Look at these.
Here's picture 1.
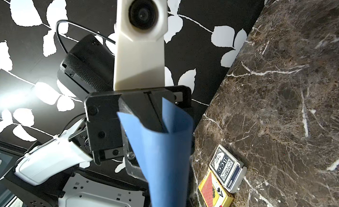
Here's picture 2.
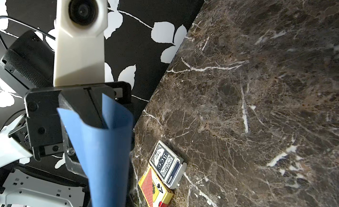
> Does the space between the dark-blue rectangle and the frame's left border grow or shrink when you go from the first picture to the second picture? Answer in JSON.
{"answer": "shrink"}
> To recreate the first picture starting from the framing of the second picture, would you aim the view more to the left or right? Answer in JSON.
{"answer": "left"}
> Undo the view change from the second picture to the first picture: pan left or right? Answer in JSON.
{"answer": "right"}
